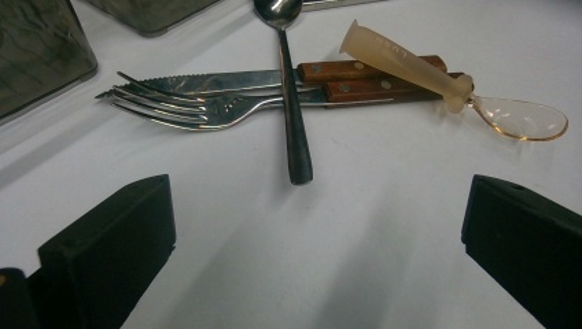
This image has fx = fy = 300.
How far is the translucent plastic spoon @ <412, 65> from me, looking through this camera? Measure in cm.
16.8 cm.
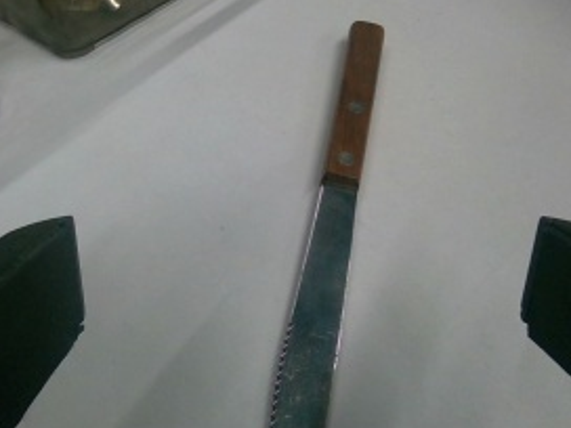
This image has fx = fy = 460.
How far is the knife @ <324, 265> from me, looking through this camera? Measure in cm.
14.6 cm.
